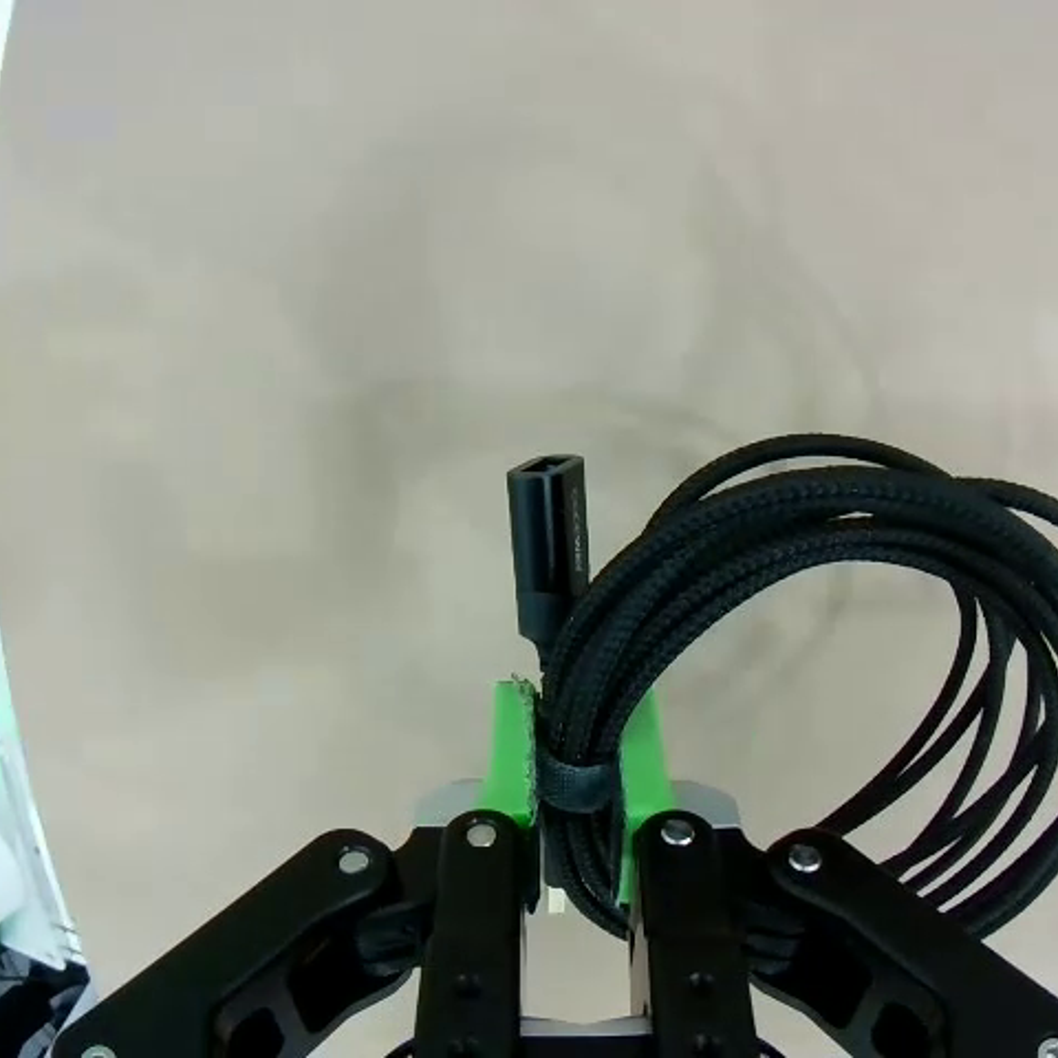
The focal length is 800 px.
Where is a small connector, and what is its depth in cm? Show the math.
Position in the image: (545, 532)
Edge pixels: (514, 561), (587, 556)
Span in the image = sqrt((587 - 514)^2 + (561 - 556)^2) = 73 px
True span: about 1.3 cm
Distance from the camera = focal length * true span / span in the image = 800 * 1.3 / 73 = 14.2 cm
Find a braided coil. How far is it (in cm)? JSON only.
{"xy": [893, 598], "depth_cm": 22.1}
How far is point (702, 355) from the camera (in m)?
0.204
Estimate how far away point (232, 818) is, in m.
0.271
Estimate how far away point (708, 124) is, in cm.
18.3
